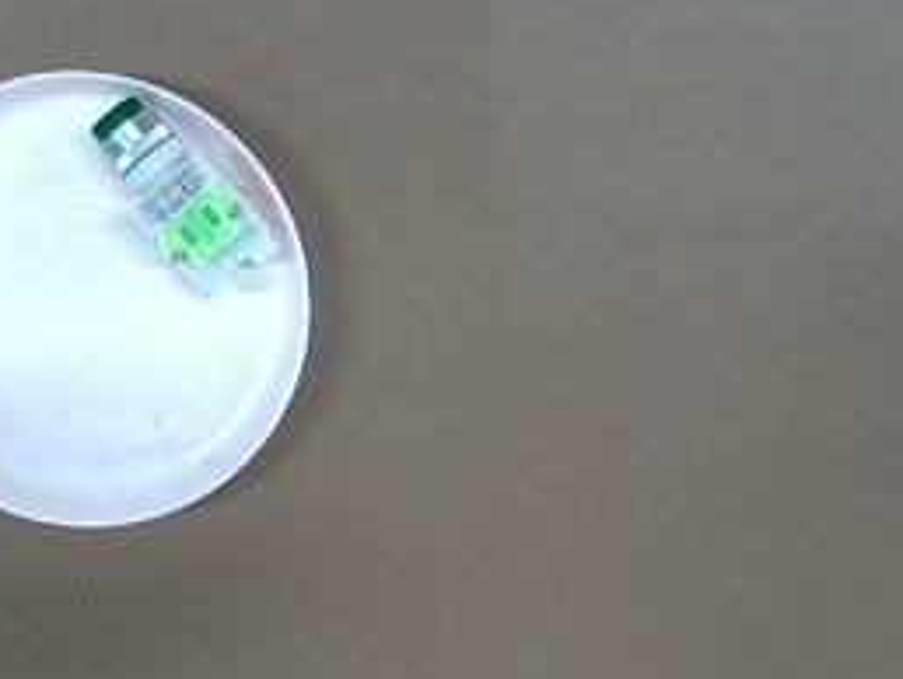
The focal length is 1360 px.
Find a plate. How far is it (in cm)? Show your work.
Location: (50, 365)
Edges: (82, 71), (82, 526)
Size in the image = 526 - 71 = 455 px
Real size ≈ 18.6 cm
Distance = focal length × real size / size in the image = 1360 × 18.6 / 455 = 55.6 cm
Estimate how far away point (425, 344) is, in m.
0.557
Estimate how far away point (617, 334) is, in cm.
55.3
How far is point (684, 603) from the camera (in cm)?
56.9
